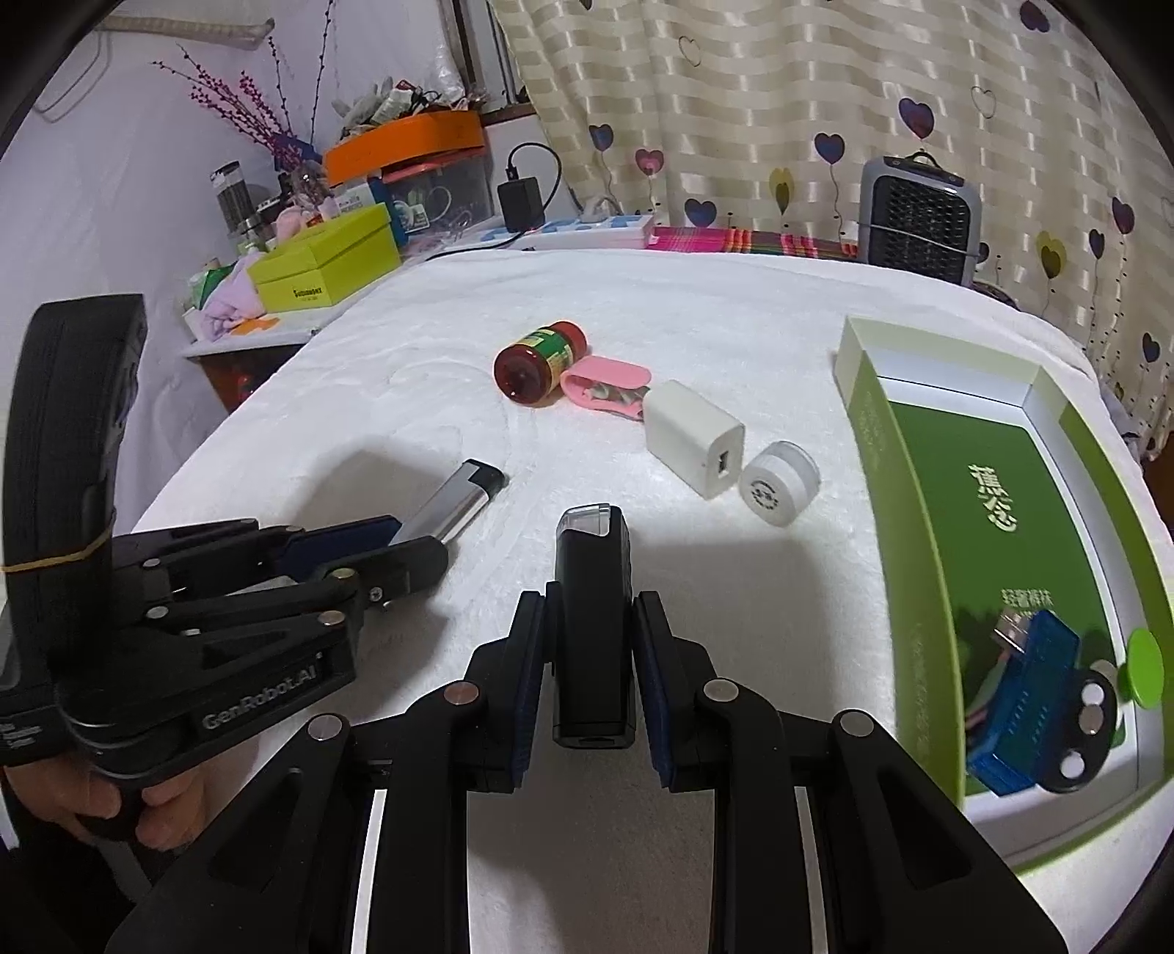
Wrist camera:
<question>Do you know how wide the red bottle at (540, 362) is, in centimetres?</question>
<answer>Maybe 3.3 centimetres.</answer>
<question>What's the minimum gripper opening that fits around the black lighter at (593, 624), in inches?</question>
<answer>Best guess: 0.7 inches.</answer>
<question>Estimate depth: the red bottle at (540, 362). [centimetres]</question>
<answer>The depth is 20.7 centimetres.</answer>
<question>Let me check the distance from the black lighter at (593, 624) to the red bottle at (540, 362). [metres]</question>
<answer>Close to 0.139 metres.</answer>
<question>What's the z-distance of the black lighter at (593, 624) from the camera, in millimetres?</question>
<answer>Around 108 millimetres.</answer>
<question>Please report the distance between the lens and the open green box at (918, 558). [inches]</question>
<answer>It's 4.2 inches away.</answer>
